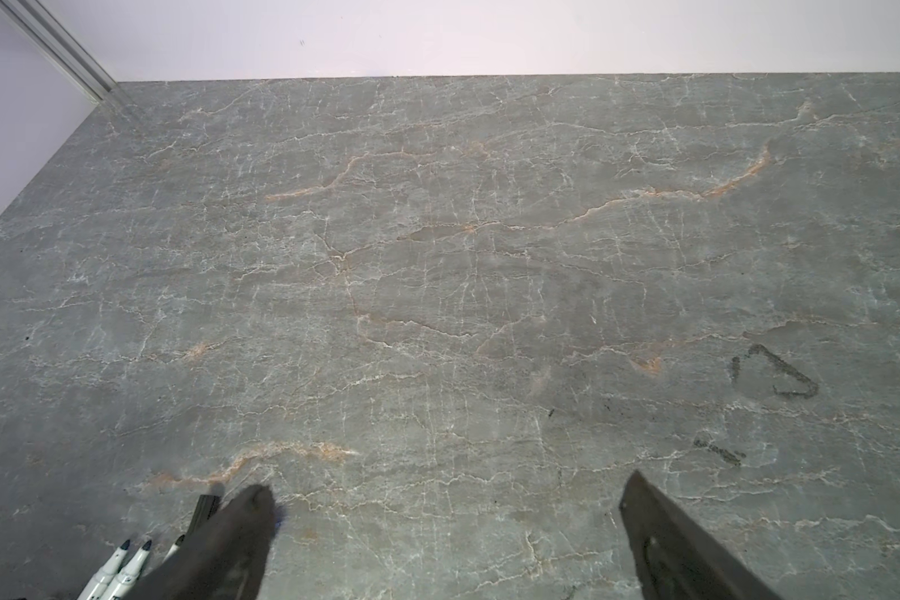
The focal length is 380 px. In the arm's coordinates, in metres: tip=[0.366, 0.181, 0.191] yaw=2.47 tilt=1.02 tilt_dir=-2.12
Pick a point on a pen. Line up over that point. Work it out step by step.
Pen: at (89, 599)
Where the gripper would land: (499, 520)
Error right in the picture ≈ -0.287 m
Error up in the picture ≈ -0.042 m
Picture right, in the arm's axes = (cos(yaw), sin(yaw)) = (cos(2.47), sin(2.47)) = (-0.783, 0.622)
Picture up, in the arm's axes = (-sin(yaw), cos(yaw)) = (-0.622, -0.783)
Move = error right × picture right + error up × picture up = -0.287 × (-0.783, 0.622) + (-0.042) × (-0.622, -0.783) = (0.251, -0.146) m
Target = tip + move = (0.366, 0.181) + (0.251, -0.146) = (0.617, 0.035) m
Length of the move = √(0.251² + (-0.146)²) = 0.290 m
Lined up before moving (within 0.02 m)? 0.290 ≥ 0.02, so no
